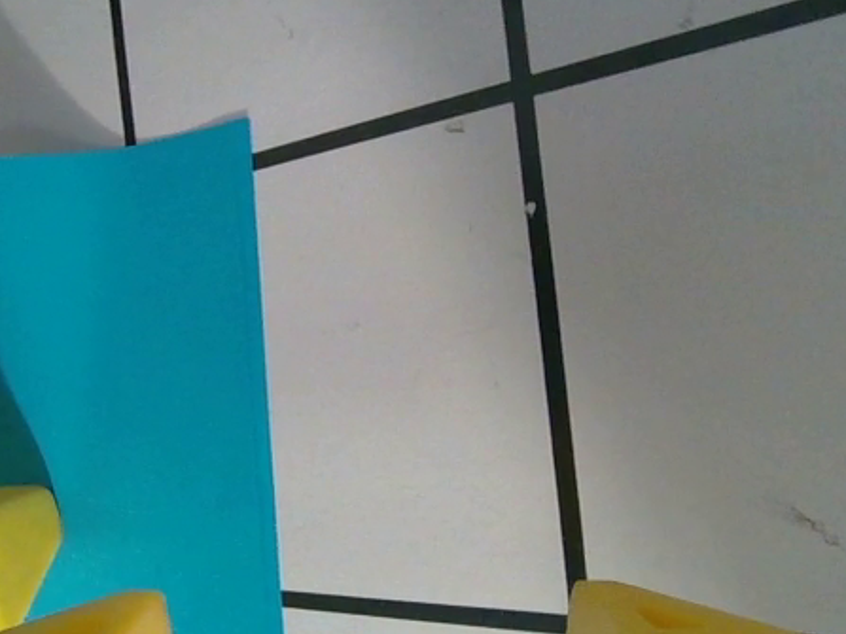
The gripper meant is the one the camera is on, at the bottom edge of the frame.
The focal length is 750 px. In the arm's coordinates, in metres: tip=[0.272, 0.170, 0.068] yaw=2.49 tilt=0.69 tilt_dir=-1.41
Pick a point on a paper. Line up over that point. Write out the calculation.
Paper: pixel (122, 457)
Going straight down, the gripper lands at: (518, 524)
Gap right in the picture ≈ -0.105 m
Gap up in the picture ≈ 0.007 m
Picture right, in the arm's axes = (cos(yaw), sin(yaw)) = (cos(2.49), sin(2.49)) = (-0.795, 0.606)
Picture up, in the arm's axes = (-sin(yaw), cos(yaw)) = (-0.606, -0.795)
Move = gap right · picture right + gap up · picture up = -0.105 · (-0.795, 0.606) + 0.007 · (-0.606, -0.795) = (0.079, -0.069) m
Goal = tip + move = (0.272, 0.170) + (0.079, -0.069) = (0.351, 0.101) m
Distance to move = √(0.079² + (-0.069)²) = 0.105 m
Lined up to begin with (within 0.02 m)? 0.105 ≥ 0.02, so no
